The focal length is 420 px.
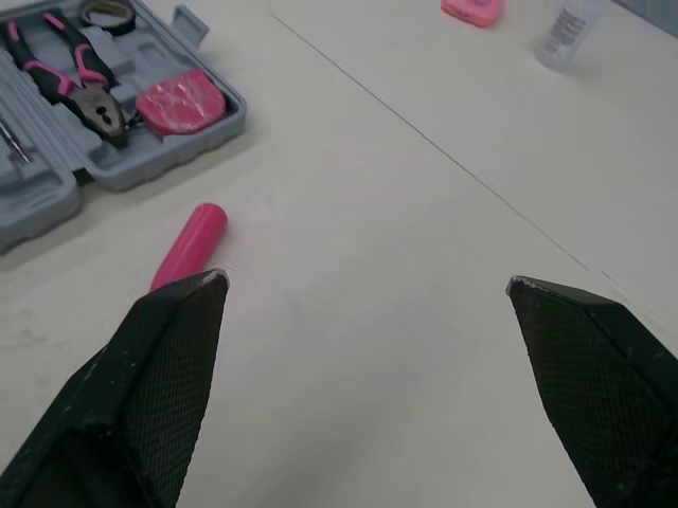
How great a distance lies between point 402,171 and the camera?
12.55 inches

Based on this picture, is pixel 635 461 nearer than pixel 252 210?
Yes

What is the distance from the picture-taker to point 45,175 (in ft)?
0.86

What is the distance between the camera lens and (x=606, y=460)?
0.218 ft

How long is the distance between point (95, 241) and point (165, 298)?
220 millimetres

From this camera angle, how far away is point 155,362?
0.202 ft

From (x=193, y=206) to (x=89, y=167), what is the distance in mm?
68

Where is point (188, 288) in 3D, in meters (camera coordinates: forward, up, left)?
(0.080, -0.006, 0.029)

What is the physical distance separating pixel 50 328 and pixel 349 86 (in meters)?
0.28

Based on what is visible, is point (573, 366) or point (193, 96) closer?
point (573, 366)

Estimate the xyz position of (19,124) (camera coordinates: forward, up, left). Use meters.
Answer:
(0.272, 0.087, 0.211)

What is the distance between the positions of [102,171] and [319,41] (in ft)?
0.77

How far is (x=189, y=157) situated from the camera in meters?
0.29

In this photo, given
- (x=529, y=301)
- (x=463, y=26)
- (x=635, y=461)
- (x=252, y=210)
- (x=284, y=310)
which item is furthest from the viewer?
(x=463, y=26)

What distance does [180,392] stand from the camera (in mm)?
70

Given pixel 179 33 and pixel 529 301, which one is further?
pixel 179 33

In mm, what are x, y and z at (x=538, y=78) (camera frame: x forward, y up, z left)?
(404, 175, -196)

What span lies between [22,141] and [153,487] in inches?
11.59

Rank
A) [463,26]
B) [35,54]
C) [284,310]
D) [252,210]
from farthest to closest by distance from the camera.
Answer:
[463,26], [35,54], [252,210], [284,310]

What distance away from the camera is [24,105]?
0.918ft

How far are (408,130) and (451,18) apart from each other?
0.19 metres

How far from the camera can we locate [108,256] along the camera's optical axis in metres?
0.25

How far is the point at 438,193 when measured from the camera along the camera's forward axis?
313 millimetres
